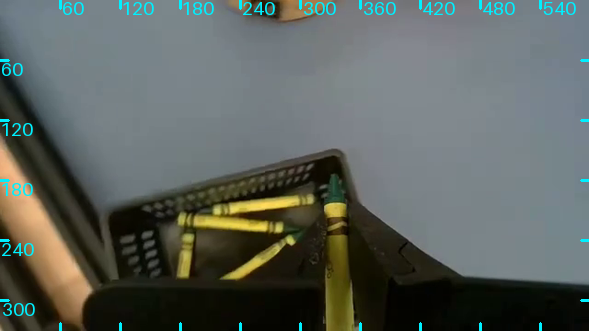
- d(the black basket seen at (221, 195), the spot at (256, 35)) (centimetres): 14.7
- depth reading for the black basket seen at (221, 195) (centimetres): 21.4
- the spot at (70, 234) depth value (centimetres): 20.8
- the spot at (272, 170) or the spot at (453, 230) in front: spot at (272, 170)
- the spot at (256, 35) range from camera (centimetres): 26.3
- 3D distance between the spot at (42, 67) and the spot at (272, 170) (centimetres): 20.6
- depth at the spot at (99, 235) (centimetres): 21.5
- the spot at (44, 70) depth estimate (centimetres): 23.3
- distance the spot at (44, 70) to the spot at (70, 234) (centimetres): 13.3
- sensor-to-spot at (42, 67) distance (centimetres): 23.3
